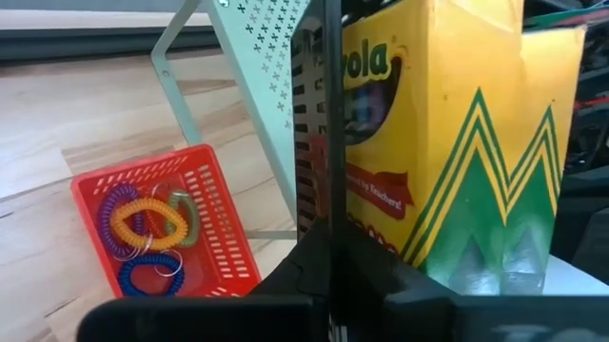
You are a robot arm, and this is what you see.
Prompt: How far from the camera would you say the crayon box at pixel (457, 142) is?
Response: approx. 2.8 in

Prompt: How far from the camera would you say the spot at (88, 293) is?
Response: approx. 9.8 in

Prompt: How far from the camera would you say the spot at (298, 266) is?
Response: approx. 2.7 in

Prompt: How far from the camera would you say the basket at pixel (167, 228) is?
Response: approx. 11.0 in

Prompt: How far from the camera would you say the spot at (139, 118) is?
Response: approx. 11.8 in

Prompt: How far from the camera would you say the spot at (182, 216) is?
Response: approx. 11.4 in

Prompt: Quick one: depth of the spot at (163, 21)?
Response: approx. 12.6 in

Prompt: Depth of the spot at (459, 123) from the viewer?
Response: approx. 2.7 in

